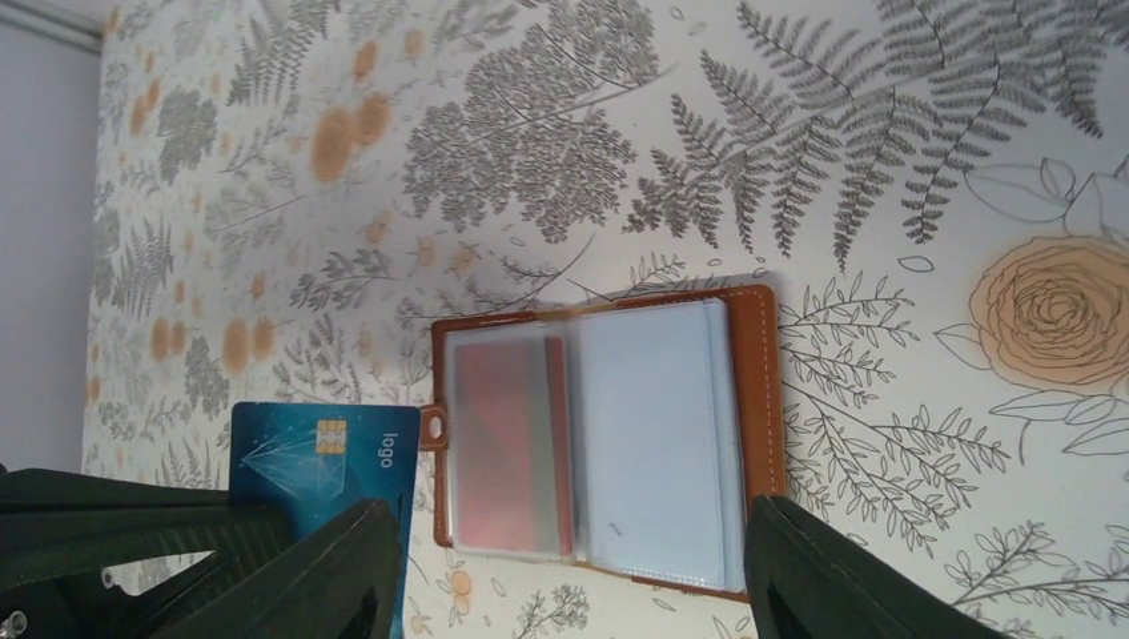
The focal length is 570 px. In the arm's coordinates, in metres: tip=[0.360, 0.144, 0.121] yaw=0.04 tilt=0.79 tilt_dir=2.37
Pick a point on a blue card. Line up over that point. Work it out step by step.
Blue card: pixel (321, 461)
Going straight down, the gripper lands at: (776, 457)
Gap right in the picture ≈ -0.108 m
Gap up in the picture ≈ 0.000 m
Picture right, in the arm's axes = (cos(yaw), sin(yaw)) = (cos(0.04), sin(0.04)) = (0.999, 0.040)
Picture up, in the arm's axes = (-sin(yaw), cos(yaw)) = (-0.040, 0.999)
Move = gap right × picture right + gap up × picture up = -0.108 × (0.999, 0.040) + 0.000 × (-0.040, 0.999) = (-0.108, -0.004) m
Target = tip + move = (0.360, 0.144) + (-0.108, -0.004) = (0.252, 0.140) m
Distance to move = √((-0.108)² + (-0.004)²) = 0.108 m
Lined up already (within 0.02 m)? 0.108 ≥ 0.02, so no
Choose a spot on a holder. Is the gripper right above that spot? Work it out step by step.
Holder: pixel (763, 386)
Going straight down, the gripper lands at: (776, 457)
Gap right in the picture ≈ -0.003 m
Gap up in the picture ≈ 0.022 m
Picture right, in the arm's axes = (cos(yaw), sin(yaw)) = (cos(0.04), sin(0.04)) = (0.999, 0.040)
Picture up, in the arm's axes = (-sin(yaw), cos(yaw)) = (-0.040, 0.999)
Move = gap right × picture right + gap up × picture up = -0.003 × (0.999, 0.040) + 0.022 × (-0.040, 0.999) = (-0.004, 0.022) m
Target = tip + move = (0.360, 0.144) + (-0.004, 0.022) = (0.356, 0.166) m
Distance to move = √((-0.004)² + 0.022²) = 0.022 m
Lined up (within 0.02 m)? 0.022 ≥ 0.02, so no
